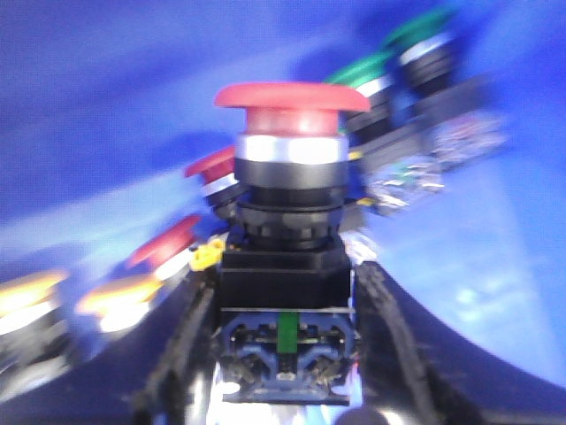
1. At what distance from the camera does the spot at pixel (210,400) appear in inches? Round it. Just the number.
4
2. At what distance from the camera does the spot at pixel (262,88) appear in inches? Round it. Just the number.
4
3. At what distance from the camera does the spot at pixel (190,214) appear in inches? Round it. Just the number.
9
